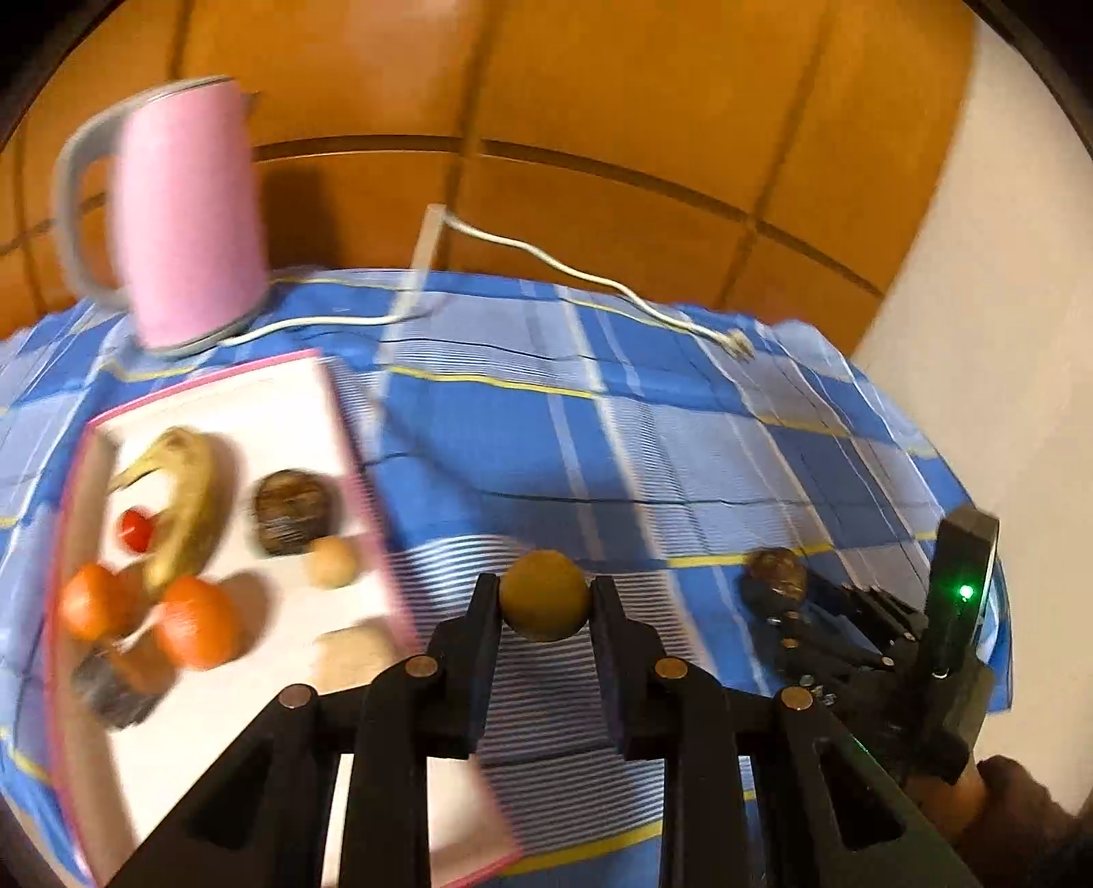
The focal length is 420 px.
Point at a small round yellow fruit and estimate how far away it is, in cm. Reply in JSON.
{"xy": [544, 590], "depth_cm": 10.4}
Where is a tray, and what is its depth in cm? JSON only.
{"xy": [271, 414], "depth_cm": 23.4}
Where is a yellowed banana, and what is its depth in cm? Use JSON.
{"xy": [188, 529], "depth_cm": 14.4}
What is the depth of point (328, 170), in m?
0.326
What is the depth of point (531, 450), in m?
0.275
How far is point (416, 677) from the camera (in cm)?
7.2
